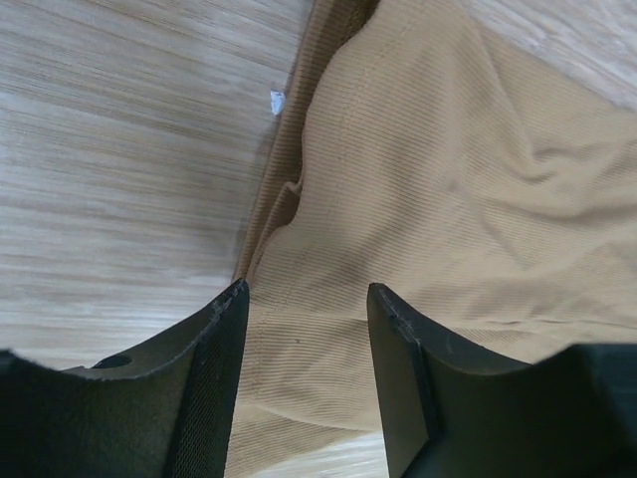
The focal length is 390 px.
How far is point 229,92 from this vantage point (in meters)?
0.127

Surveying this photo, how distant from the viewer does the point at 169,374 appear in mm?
65

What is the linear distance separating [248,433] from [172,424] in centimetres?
15.1

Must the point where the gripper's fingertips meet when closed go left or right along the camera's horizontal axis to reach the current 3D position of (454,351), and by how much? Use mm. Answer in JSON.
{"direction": "right", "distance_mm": 32}

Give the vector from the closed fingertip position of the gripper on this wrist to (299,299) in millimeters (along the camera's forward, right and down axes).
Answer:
(14, -5, 6)

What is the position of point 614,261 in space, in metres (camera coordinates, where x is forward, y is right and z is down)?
(0.240, 0.183, 0.013)

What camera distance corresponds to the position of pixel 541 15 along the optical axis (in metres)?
0.154

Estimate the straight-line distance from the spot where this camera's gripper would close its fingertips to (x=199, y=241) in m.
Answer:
0.046

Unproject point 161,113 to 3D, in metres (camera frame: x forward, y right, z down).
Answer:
(0.123, -0.050, -0.041)

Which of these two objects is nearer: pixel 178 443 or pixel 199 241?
pixel 178 443

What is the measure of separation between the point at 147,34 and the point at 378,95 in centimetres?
7.4

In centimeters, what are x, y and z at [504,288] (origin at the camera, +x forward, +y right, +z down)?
(21.0, 10.0, 2.5)

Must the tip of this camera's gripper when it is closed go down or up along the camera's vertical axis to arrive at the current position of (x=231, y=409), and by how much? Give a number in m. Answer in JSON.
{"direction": "down", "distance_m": 0.031}

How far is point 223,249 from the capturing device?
15.3 cm

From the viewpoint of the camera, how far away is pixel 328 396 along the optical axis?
7.81 inches

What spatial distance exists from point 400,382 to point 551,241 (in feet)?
0.515

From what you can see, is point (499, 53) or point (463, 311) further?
point (463, 311)

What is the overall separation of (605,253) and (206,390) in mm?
247

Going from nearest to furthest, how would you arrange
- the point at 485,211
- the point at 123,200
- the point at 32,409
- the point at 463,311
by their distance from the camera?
the point at 32,409 → the point at 123,200 → the point at 485,211 → the point at 463,311

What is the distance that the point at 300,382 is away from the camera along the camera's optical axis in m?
0.187

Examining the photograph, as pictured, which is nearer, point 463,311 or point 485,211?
point 485,211

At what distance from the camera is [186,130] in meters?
0.128

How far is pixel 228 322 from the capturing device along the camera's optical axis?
10.9 cm

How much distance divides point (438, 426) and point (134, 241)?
0.117 meters

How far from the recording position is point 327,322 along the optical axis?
0.179 meters

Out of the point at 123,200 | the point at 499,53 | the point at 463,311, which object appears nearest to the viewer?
the point at 123,200

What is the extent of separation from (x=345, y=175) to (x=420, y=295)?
0.078 metres
